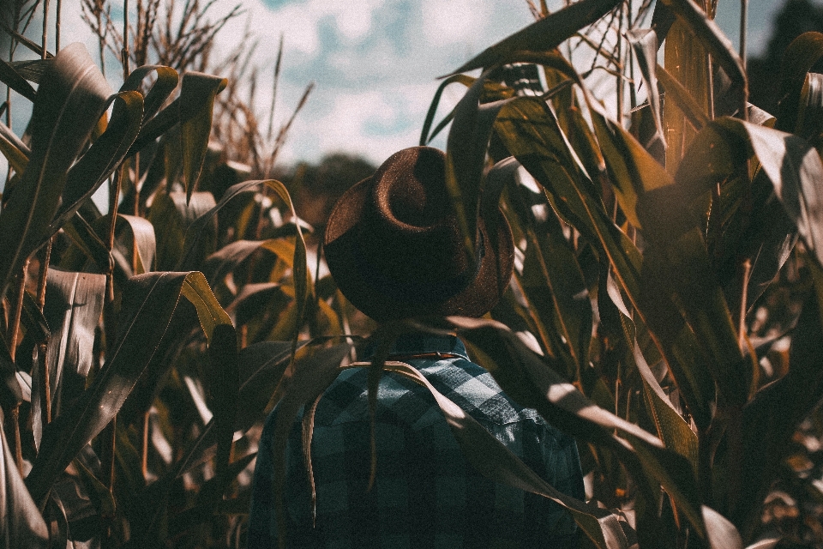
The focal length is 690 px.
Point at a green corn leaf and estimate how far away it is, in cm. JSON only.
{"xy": [603, 234], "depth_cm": 94.0}
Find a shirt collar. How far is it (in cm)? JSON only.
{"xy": [420, 345], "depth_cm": 126.8}
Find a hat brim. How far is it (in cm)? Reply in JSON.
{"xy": [407, 302], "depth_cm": 116.9}
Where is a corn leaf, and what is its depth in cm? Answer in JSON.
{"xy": [577, 410], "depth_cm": 79.0}
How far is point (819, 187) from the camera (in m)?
0.770
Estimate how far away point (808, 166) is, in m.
0.772
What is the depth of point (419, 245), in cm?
110.7
